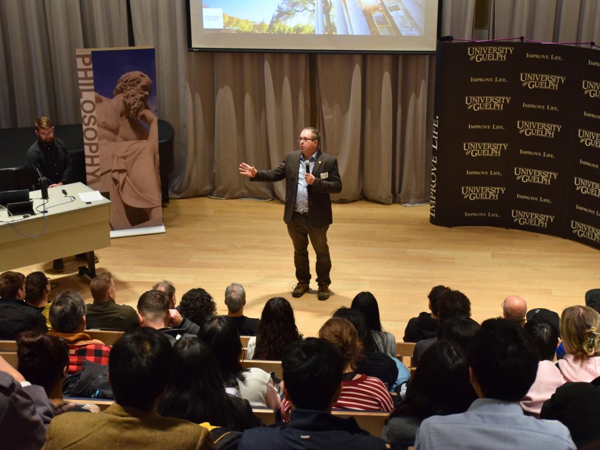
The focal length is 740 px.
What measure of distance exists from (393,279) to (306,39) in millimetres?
3216

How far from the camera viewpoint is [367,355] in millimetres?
3859

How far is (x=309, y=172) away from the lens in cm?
604

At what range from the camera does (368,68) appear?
8.66 metres

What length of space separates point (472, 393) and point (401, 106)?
251 inches

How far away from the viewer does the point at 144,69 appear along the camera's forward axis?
23.5ft

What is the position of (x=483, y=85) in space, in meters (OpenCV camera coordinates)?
(1.91, -1.44, 7.62)

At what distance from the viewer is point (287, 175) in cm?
610

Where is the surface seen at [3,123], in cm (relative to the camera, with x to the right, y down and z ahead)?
(-364, -124, 910)

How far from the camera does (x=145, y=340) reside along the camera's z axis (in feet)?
6.97

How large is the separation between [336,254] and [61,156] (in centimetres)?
281

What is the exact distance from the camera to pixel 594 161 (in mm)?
7183

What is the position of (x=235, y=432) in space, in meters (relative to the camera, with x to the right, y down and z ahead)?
(-0.21, 0.70, 2.47)

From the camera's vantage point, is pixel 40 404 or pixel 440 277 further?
pixel 440 277

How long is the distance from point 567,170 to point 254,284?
3.42 meters

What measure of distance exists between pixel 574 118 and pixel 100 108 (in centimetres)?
466

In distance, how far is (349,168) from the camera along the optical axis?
8939mm

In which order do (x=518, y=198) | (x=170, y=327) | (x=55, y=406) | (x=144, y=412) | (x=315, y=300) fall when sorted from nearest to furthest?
(x=144, y=412) < (x=55, y=406) < (x=170, y=327) < (x=315, y=300) < (x=518, y=198)

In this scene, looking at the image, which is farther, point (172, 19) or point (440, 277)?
point (172, 19)

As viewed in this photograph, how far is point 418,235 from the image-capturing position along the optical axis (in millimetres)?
7830

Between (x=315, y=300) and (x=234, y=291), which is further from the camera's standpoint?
(x=315, y=300)

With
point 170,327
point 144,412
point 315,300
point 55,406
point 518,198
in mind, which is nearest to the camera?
point 144,412

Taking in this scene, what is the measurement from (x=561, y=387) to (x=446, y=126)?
541 centimetres
